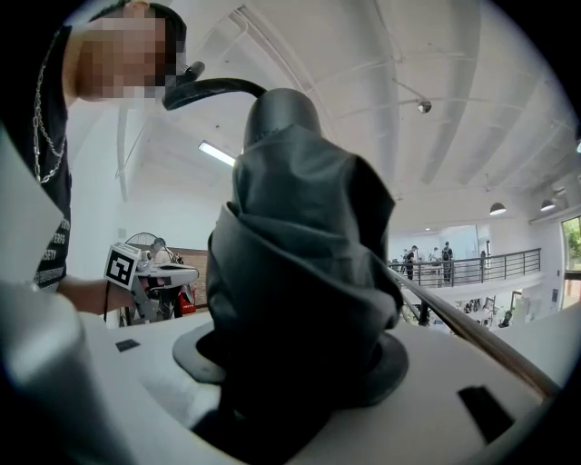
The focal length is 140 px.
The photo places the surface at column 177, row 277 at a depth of 0.8 feet.
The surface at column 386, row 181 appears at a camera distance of 10.8 feet.
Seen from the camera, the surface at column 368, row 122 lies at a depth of 5.7 feet.
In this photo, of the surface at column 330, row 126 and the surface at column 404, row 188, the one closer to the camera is the surface at column 330, row 126.
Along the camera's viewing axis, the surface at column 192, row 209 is 8.0 feet out.
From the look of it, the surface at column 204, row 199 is 8.8 feet from the camera.
